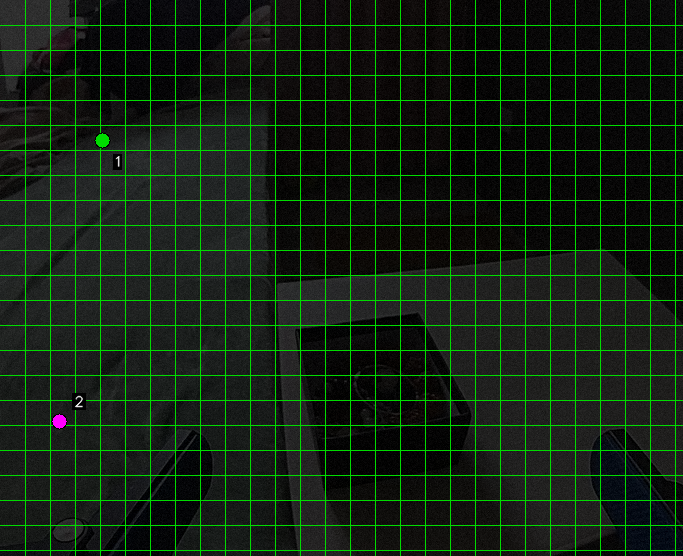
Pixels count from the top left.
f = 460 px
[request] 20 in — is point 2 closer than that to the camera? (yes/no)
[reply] yes
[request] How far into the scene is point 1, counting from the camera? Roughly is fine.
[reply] Depth: 50 in.
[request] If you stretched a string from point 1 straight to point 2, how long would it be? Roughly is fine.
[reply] It's about 47 in.
